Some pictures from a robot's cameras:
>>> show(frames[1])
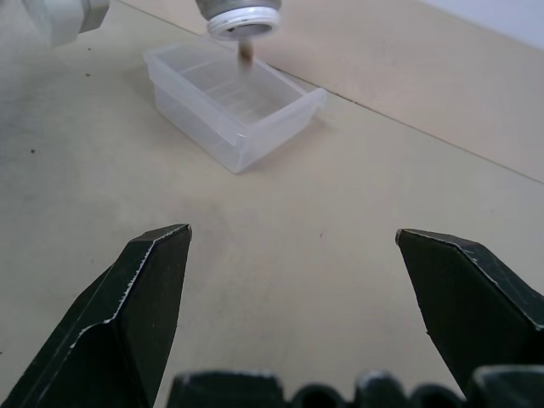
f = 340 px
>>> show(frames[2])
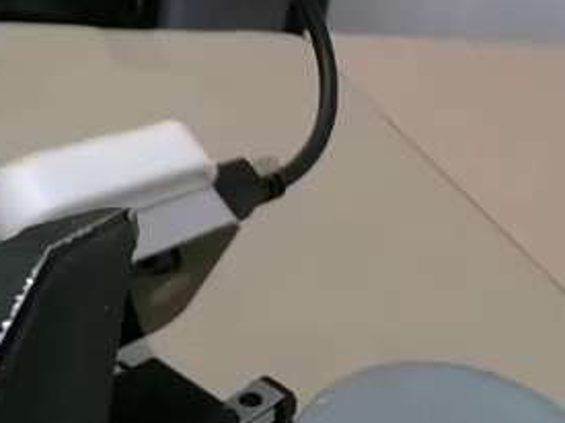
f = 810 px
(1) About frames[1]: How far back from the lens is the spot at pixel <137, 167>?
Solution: 8.7 inches
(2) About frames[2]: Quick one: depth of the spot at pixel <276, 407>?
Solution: 8.3 inches
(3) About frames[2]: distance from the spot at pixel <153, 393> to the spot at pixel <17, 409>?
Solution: 4.8 inches
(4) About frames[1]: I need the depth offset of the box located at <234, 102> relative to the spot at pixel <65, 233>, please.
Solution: 3.6 inches
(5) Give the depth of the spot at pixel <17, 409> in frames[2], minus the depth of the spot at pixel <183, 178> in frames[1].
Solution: -6.2 inches
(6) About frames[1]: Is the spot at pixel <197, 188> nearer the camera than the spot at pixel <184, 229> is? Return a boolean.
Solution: false
